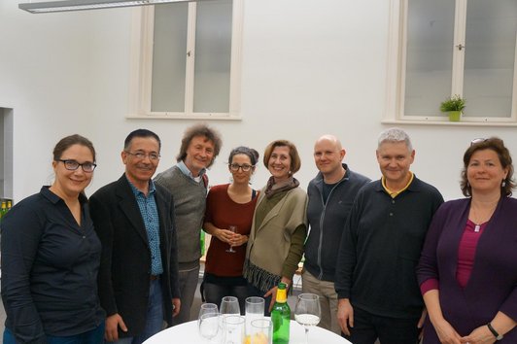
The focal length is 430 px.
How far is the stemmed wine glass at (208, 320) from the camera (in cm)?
154.9
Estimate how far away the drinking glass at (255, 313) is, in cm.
168.6
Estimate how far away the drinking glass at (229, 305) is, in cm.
158.6
